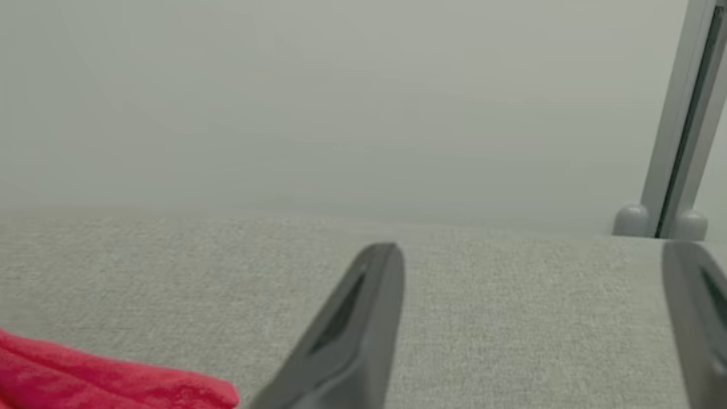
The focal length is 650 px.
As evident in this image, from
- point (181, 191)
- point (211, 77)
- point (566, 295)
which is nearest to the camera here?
point (566, 295)

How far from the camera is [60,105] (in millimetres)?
780

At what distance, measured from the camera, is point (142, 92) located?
0.759m

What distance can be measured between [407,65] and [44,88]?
0.369 meters

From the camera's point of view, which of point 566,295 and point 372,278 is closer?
point 372,278

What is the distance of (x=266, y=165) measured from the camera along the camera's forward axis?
78.0 cm

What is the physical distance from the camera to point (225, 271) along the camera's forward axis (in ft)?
1.240

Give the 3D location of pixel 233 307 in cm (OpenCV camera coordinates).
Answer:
(-6.0, 5.0, 34.3)

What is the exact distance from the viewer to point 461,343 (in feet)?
1.007

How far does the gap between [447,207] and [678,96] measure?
0.294 meters

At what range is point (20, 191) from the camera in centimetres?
83.5

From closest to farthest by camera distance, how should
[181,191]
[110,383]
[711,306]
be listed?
1. [711,306]
2. [110,383]
3. [181,191]

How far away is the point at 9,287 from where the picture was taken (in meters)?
0.375

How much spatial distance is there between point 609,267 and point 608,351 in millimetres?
95

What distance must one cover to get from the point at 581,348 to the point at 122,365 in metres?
0.192

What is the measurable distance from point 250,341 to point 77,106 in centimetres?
54.2

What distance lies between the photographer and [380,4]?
67.5cm

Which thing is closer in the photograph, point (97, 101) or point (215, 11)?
point (215, 11)

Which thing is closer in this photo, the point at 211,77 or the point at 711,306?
the point at 711,306

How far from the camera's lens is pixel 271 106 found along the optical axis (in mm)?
746

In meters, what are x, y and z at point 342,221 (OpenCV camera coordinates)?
(-0.012, 0.011, 0.448)

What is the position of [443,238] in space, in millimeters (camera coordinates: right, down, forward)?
(49, 21, 415)

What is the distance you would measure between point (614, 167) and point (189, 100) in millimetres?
465
